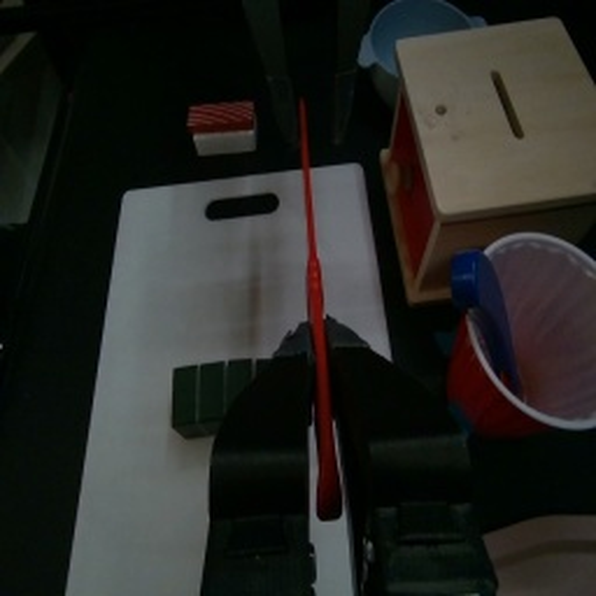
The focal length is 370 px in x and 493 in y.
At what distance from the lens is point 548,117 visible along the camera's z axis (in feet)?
0.945

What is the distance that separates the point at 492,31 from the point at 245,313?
0.298 m

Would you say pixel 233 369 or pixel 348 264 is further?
pixel 348 264

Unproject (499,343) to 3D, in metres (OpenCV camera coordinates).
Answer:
(0.135, 0.023, 0.245)

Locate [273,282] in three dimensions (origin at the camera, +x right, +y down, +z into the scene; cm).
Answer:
(-2.7, -1.2, 36.5)

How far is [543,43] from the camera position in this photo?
1.046 feet

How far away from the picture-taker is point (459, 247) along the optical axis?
0.977ft

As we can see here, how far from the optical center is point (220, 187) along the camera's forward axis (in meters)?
0.411

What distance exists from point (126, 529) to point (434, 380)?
27.5cm

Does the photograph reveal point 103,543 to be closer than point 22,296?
Yes

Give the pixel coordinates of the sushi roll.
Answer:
[229,399]

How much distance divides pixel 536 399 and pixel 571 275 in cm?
8.4

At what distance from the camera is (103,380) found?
1.101 feet

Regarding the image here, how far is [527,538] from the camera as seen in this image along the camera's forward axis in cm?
27.6

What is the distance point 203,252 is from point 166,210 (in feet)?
0.209

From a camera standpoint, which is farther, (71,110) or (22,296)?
(71,110)

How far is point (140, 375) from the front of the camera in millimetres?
336

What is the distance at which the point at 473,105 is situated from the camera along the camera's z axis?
0.295 metres
